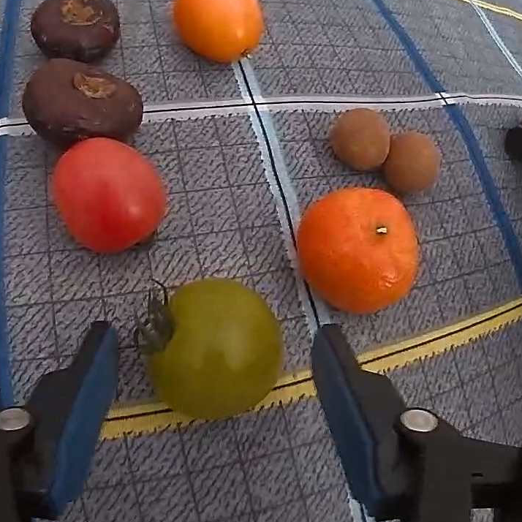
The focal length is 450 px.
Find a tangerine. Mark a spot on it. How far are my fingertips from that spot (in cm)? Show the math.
Where the fingertips would meet: at (213, 332), depth ≈ 13.1 cm
Tangerine: at (356, 236), depth ≈ 12.5 cm
Ahead = object depth − fingertip depth = 12.5 − 13.1 = -0.6 cm
Right of the fingertips ≈ 4.1 cm
Down from the fingertips ≈ -2.9 cm
Straight-line distance = √(ahead² + right² + down²) = √((-0.6)² + 4.1² + (-2.9)²) = 5.1 cm
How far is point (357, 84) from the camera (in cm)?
20.1
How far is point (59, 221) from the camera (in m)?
0.145
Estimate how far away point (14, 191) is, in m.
0.146
